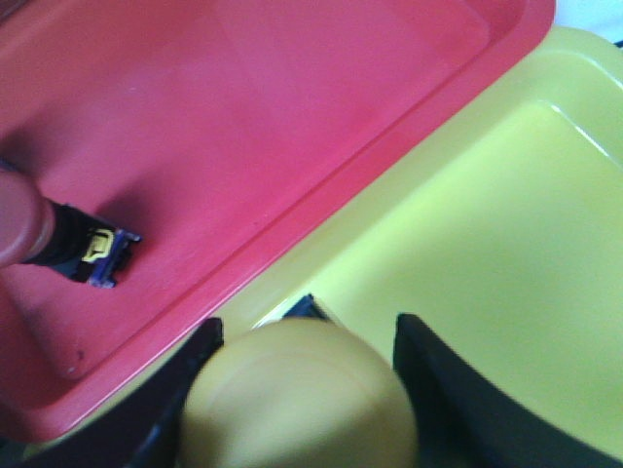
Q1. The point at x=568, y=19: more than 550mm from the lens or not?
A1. No.

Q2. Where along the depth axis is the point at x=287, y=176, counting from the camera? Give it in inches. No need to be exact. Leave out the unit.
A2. 10

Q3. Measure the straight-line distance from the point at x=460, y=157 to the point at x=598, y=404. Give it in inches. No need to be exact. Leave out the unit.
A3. 5

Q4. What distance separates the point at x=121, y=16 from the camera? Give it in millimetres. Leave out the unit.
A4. 291

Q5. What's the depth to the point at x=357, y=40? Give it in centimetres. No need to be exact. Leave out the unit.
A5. 27

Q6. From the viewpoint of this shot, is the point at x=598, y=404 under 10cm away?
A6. No.

